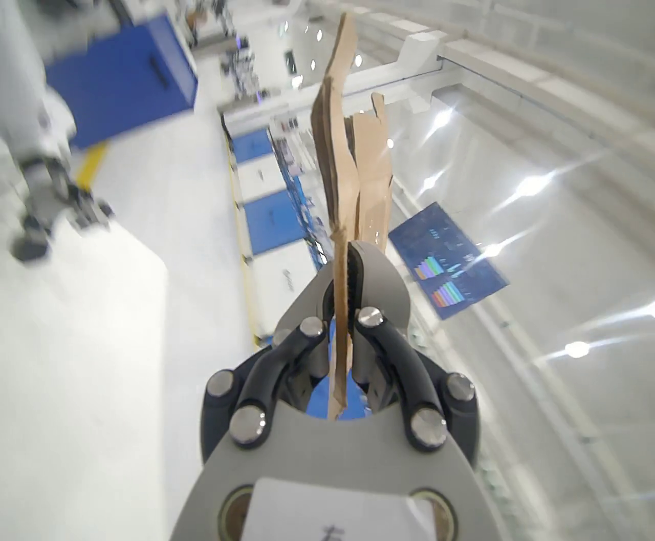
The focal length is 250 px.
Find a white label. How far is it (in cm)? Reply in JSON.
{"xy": [335, 513], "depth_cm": 4.4}
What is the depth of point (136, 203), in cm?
194.5
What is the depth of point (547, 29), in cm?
275.4
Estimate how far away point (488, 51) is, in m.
3.581
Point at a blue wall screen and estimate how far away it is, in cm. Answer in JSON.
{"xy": [445, 261], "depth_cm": 428.5}
